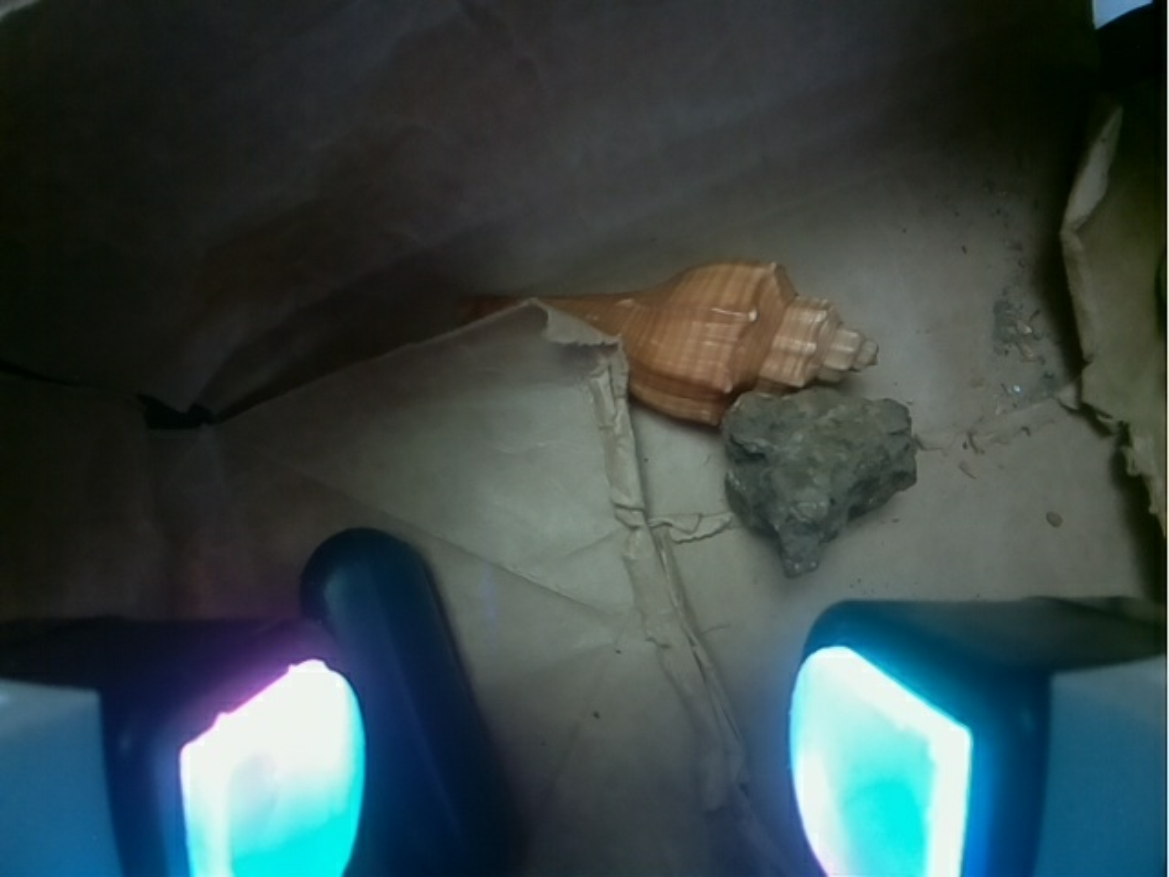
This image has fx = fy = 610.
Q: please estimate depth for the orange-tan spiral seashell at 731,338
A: 11.0 centimetres
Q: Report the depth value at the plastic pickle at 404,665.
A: 11.7 centimetres
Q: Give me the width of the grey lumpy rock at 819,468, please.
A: 3.4 centimetres
